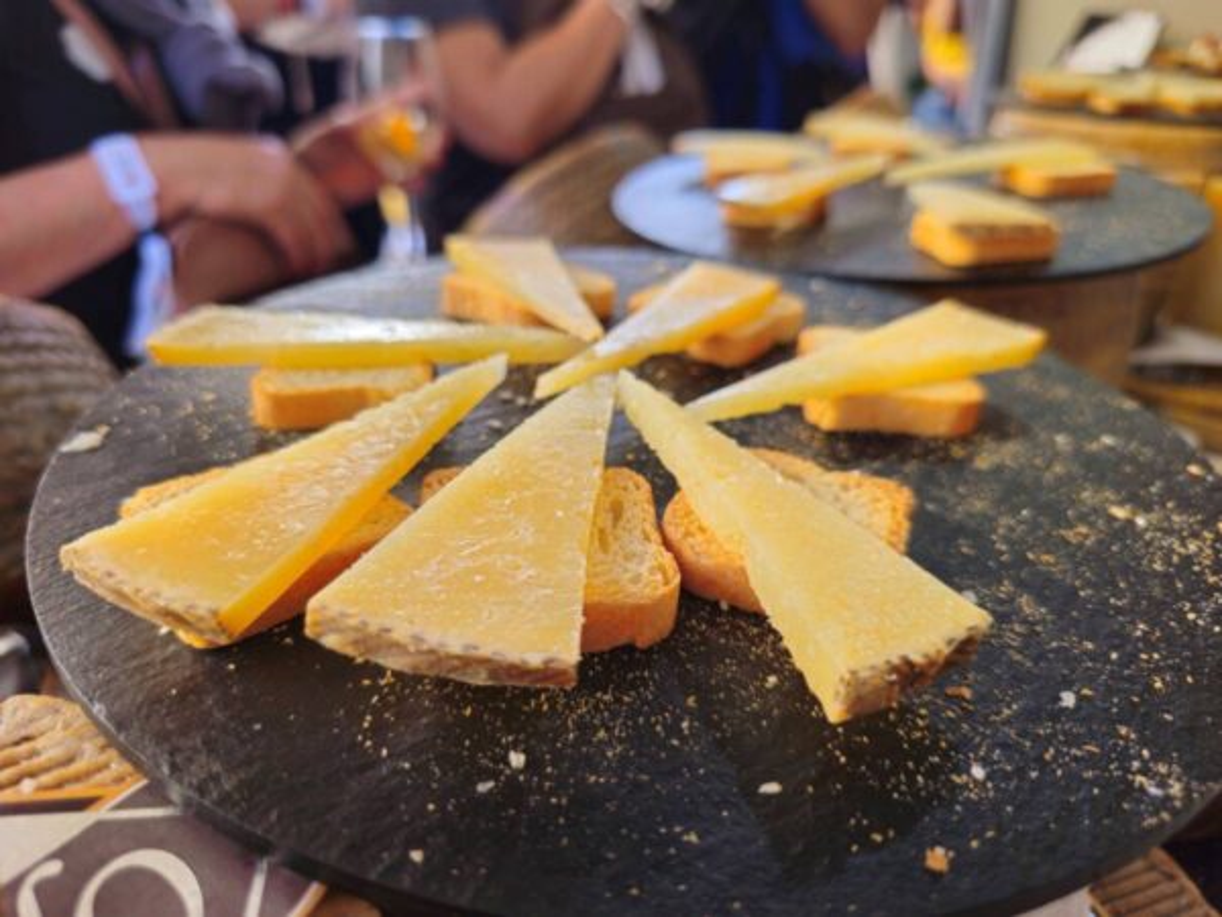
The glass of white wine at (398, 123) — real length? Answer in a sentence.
The object referred to as the glass of white wine at (398, 123) is roughly 170 millimeters long.
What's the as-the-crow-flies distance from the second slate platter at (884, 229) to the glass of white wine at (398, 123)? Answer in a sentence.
The segment joining the second slate platter at (884, 229) and the glass of white wine at (398, 123) has a length of 402 millimeters.
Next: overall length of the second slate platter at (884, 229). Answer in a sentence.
A ruler laid along the second slate platter at (884, 229) would read about 319 millimeters.
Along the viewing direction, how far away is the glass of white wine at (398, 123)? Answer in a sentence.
The camera sees the glass of white wine at (398, 123) at a depth of 1096 millimeters.
